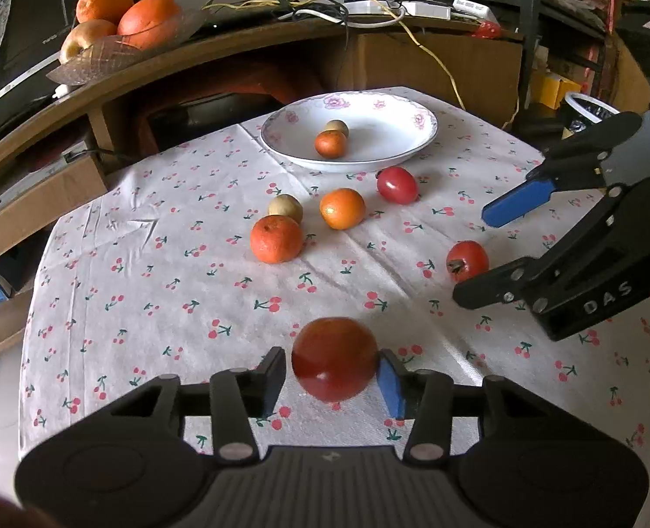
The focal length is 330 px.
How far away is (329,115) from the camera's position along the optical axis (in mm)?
368

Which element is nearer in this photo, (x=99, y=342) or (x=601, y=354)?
(x=601, y=354)

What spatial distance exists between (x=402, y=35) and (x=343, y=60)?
11.6cm

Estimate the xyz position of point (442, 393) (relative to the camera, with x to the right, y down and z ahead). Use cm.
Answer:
(3.4, 3.6, 8.3)

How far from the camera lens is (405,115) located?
0.340 m

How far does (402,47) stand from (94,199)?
52.0 cm

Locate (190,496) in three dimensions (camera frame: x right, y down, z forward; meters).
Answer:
(-0.024, 0.040, 0.042)

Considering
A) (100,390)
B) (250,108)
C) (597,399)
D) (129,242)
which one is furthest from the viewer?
(250,108)

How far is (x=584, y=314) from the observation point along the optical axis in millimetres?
93

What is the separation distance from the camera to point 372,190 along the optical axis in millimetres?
277

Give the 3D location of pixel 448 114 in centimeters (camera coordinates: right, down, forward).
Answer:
(16.7, -20.6, 38.6)

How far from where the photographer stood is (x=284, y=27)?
0.351 meters

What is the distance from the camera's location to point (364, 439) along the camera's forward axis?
14.1 centimetres

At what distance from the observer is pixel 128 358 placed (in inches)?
7.06

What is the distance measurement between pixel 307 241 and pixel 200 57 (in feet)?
0.978

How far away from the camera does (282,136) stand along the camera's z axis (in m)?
0.331

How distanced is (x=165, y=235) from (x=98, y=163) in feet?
0.599

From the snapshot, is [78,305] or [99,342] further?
[78,305]

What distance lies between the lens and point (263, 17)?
413 mm

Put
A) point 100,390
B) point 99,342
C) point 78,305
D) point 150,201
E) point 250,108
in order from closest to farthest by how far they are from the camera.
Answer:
point 100,390
point 99,342
point 78,305
point 150,201
point 250,108

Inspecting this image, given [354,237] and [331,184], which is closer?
[354,237]

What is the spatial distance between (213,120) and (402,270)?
0.420m

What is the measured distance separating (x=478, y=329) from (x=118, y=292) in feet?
0.856
